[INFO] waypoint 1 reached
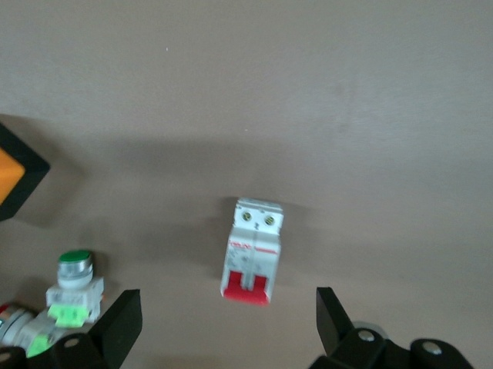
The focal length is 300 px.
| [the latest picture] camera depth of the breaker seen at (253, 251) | 21 cm |
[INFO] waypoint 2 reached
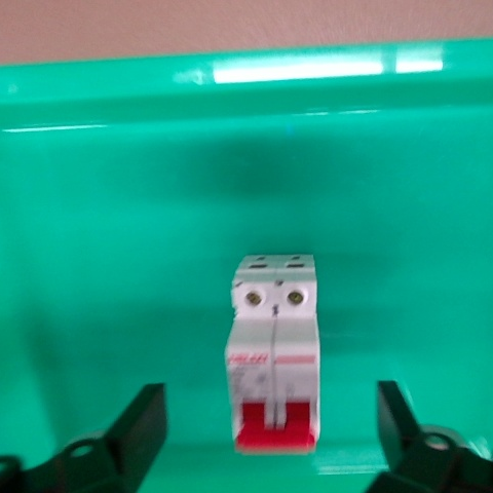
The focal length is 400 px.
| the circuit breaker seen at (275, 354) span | 9 cm |
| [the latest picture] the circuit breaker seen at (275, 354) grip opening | 4 cm |
